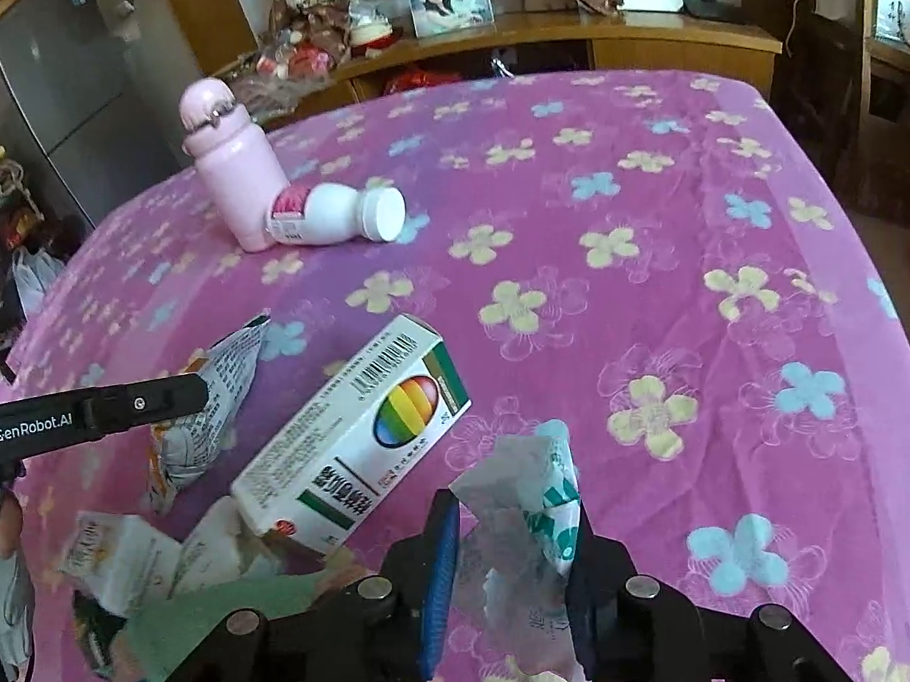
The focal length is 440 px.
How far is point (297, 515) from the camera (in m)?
0.150
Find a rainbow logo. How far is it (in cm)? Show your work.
Position in the image: (408, 406)
Edges: (383, 446), (428, 377)
Apparent size = sqrt((428 - 383)^2 + (446 - 377)^2) = 82 px
Actual size ≈ 3.3 cm
Distance = focal length * actual size / apparent size = 440 * 3.3 / 82 = 17.7 cm
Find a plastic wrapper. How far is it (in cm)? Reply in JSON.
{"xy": [186, 445], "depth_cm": 19.2}
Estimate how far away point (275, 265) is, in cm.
32.1
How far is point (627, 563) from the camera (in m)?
0.085
